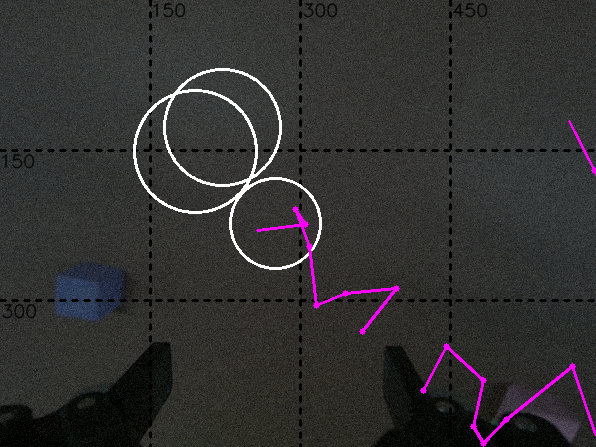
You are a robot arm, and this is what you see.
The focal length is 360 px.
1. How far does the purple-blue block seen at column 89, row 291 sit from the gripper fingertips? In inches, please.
16.5 inches
